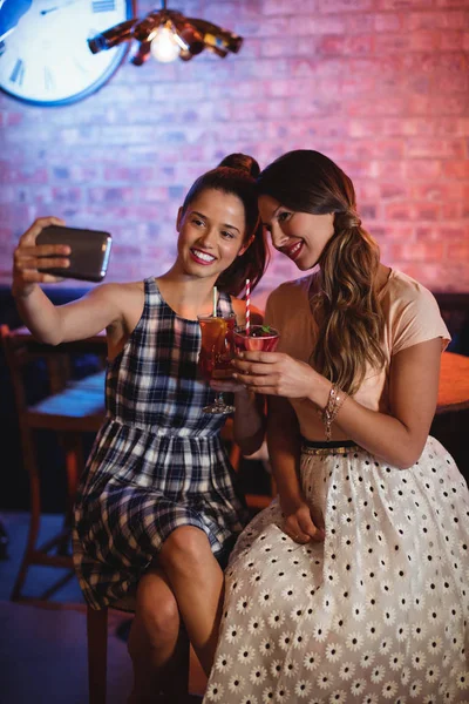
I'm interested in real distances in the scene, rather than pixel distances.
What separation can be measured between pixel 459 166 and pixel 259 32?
53.0 inches

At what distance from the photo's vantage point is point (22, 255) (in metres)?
1.50

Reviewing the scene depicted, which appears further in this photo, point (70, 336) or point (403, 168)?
point (403, 168)

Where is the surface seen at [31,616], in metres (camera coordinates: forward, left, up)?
(3.02, 0.87, -1.13)

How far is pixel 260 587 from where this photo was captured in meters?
1.58

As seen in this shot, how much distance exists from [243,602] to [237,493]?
51cm

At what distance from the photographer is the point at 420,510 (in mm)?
1718

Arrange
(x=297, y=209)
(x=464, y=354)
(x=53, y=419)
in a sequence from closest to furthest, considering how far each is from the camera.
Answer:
1. (x=297, y=209)
2. (x=53, y=419)
3. (x=464, y=354)

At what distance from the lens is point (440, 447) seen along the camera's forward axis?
1974 millimetres

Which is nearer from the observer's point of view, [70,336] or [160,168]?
[70,336]

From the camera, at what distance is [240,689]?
5.01ft

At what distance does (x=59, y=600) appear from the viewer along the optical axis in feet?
10.5

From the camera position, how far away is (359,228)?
1.87 meters

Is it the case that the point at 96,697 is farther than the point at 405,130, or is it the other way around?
the point at 405,130

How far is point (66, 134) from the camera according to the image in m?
4.23

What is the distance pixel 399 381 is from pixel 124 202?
9.50 ft

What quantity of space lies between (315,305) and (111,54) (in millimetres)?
2864

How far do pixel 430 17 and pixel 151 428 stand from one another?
300 cm

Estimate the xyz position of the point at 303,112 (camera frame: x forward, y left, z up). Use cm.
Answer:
(400, -39, 136)

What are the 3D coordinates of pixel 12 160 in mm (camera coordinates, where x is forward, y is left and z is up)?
(4293, 1355, 1170)

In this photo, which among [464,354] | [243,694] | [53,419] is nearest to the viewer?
[243,694]

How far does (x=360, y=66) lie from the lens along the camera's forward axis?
3.89 meters

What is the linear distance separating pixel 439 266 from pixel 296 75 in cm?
135
